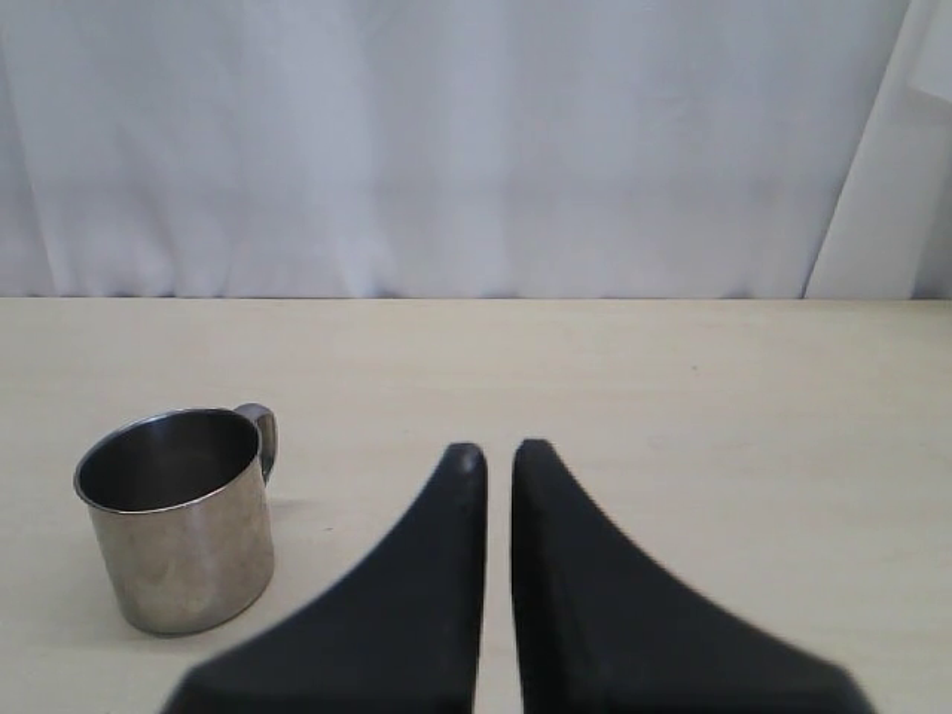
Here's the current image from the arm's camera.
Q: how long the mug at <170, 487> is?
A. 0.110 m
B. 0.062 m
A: A.
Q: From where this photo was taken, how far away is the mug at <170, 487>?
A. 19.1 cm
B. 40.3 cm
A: B.
